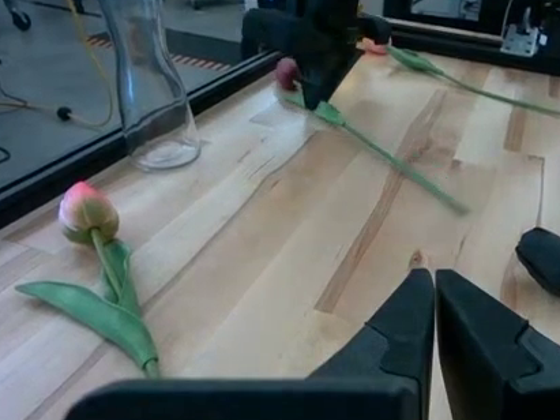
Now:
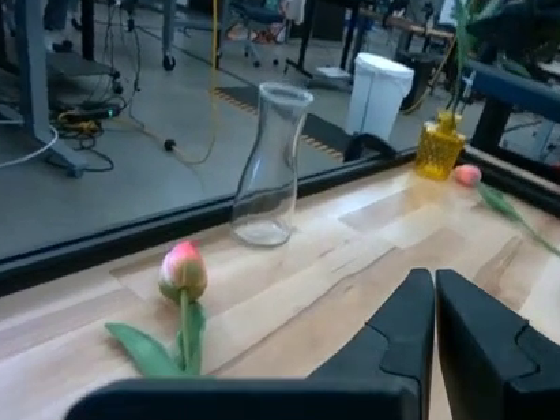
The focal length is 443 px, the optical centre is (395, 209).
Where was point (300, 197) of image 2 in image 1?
[200, 109]
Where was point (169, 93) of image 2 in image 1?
[37, 56]
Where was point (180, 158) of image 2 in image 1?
[82, 125]
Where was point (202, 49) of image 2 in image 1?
out of view
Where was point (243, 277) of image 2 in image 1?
[160, 203]
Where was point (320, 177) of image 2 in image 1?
[218, 83]
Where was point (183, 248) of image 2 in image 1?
[77, 190]
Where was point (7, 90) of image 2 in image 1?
out of view
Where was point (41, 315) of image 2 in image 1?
out of view
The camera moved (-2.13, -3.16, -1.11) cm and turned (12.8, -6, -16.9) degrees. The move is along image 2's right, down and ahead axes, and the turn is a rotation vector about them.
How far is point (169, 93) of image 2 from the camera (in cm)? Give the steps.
In image 1: (37, 56)
Lens distortion: small
Without the rotation = (37, 56) rotated by (-12.8, 6, 16.9) degrees = (165, 89)
Parallax in x = 165 - 169 = -4 px, too small to triangulate
Estimated depth ~ 321.6 cm
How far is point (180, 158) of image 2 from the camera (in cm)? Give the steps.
In image 1: (82, 125)
Lens distortion: small
Without the rotation = (82, 125) rotated by (-12.8, 6, 16.9) degrees = (176, 153)
Parallax in y = 153 - 158 = -5 px, too small to triangulate
Estimated depth ~ 238.5 cm
